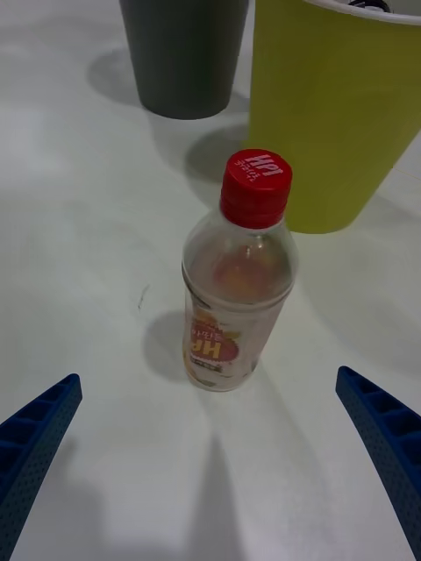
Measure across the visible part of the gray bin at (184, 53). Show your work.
Actual size: about 15.8 cm
Opposite edges: (132, 60), (237, 60)
Size in pixels = 237 - 132 = 105 px
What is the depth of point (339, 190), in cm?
35.7
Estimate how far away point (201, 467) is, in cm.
26.6
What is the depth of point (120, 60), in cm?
65.3
